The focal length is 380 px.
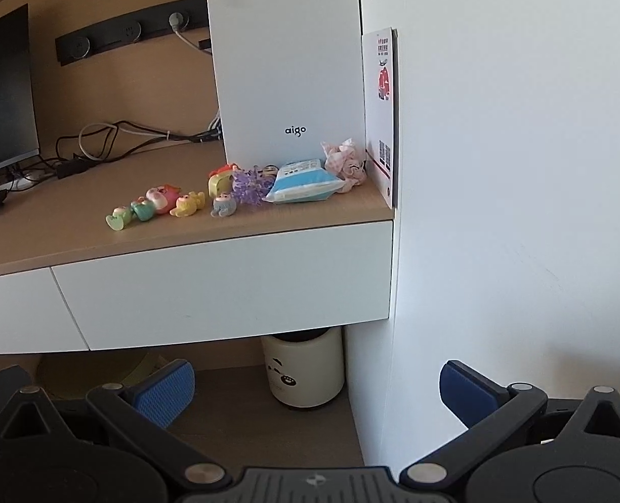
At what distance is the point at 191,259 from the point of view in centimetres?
46.6

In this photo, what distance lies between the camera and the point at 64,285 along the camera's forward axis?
46.2 cm

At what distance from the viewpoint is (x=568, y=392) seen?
16.5cm

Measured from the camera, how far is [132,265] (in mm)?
461

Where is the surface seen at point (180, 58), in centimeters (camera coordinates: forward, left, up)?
(81.0, 31.9, 48.3)

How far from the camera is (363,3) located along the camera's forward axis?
45.2cm

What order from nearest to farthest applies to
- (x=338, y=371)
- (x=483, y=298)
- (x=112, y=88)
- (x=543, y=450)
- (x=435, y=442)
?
(x=543, y=450)
(x=483, y=298)
(x=435, y=442)
(x=112, y=88)
(x=338, y=371)

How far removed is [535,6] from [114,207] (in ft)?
2.024

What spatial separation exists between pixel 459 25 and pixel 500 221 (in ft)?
0.501

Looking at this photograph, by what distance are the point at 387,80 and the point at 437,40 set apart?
12.9 cm

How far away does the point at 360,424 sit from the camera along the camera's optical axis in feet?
3.206

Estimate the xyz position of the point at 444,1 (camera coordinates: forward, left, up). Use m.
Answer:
(0.243, -0.107, 0.205)

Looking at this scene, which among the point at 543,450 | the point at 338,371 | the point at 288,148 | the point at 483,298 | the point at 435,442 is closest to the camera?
the point at 543,450

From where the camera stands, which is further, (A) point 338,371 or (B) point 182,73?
(A) point 338,371

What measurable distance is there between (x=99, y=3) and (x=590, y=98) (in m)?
1.037

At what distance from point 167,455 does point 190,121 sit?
0.958m

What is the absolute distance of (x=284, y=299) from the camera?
1.696 ft

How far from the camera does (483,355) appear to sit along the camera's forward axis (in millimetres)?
272

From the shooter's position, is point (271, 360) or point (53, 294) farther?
point (271, 360)

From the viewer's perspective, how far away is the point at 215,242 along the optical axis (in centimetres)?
46.2

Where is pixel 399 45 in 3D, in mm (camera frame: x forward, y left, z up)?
(358, -95, 226)

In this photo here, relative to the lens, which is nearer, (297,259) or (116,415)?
(116,415)

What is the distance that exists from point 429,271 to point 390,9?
29.9 centimetres
